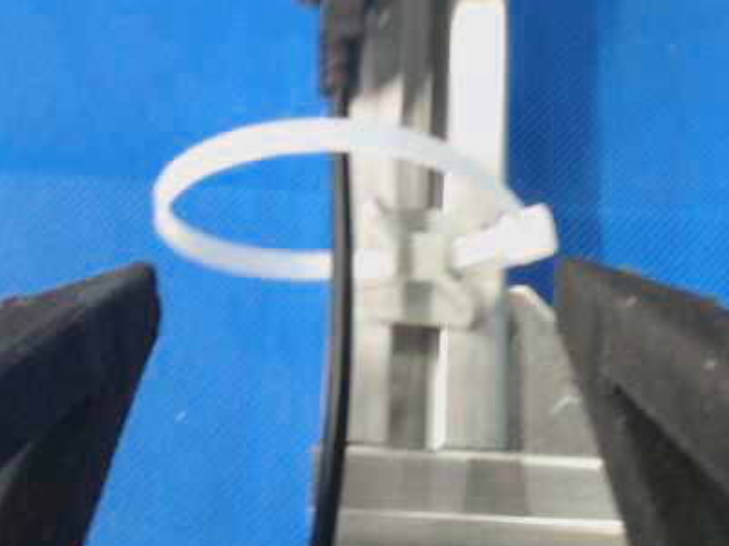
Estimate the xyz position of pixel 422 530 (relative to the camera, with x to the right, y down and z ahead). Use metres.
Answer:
(0.009, 0.039, 0.180)

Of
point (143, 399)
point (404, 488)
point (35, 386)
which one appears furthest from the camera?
point (143, 399)

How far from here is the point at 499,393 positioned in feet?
0.616

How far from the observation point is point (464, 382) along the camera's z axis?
7.39 inches

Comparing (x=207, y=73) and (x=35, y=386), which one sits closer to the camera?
(x=35, y=386)

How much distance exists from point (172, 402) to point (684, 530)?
117mm

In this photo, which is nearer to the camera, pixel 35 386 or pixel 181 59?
pixel 35 386

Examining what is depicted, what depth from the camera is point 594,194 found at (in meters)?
0.233

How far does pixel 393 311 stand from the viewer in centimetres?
18.9

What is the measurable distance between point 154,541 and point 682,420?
0.399 ft

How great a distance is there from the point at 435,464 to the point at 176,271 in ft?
0.228

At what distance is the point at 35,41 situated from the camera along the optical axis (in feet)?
0.805

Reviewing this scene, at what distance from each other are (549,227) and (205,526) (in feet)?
0.260

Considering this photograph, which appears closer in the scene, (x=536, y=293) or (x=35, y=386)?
(x=35, y=386)

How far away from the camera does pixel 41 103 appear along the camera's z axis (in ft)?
0.785

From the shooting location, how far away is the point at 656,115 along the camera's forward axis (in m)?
0.240

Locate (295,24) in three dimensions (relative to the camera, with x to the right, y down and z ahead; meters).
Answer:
(-0.015, -0.052, 0.247)

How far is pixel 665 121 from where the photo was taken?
23.9 cm

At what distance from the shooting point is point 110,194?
0.759 ft

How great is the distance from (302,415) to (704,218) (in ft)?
0.285

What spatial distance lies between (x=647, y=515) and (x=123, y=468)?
112 mm

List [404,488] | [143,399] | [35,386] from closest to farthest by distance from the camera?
[35,386], [404,488], [143,399]

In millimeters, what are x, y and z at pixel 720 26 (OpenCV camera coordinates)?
(75, -52, 249)
